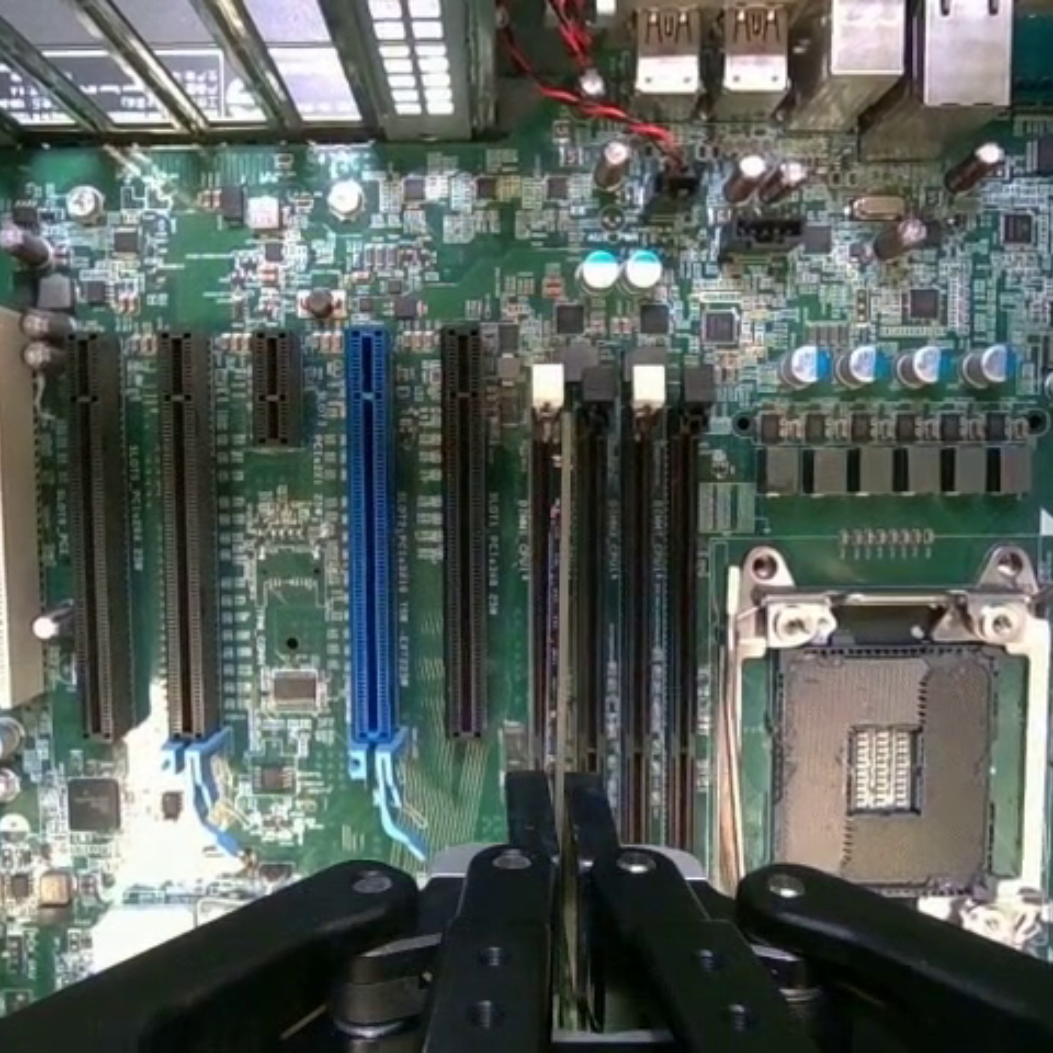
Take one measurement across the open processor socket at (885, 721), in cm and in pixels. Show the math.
Real size ≈ 7.5 cm
Opposite edges: (726, 718), (1048, 726)
Apparent size = √((1048 − 726)² + (726 − 718)²) = 322 px
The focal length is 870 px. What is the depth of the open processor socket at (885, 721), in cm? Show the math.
Depth = focal length × real size / apparent size = 870 × 7.5 / 322 = 20.3 cm
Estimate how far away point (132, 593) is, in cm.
19.7
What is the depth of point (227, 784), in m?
0.20
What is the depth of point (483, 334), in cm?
19.3
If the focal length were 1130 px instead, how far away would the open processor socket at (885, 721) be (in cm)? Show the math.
Depth = focal length × real size / apparent size = 1130 × 7.5 / 322 = 26.3 cm
